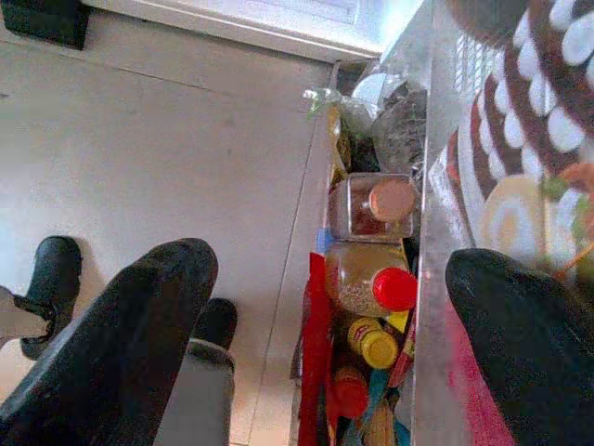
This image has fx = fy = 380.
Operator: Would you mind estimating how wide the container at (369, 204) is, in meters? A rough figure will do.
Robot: Probably around 0.09 meters.
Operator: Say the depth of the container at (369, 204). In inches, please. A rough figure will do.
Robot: Roughly 14 inches from the viewpoint.
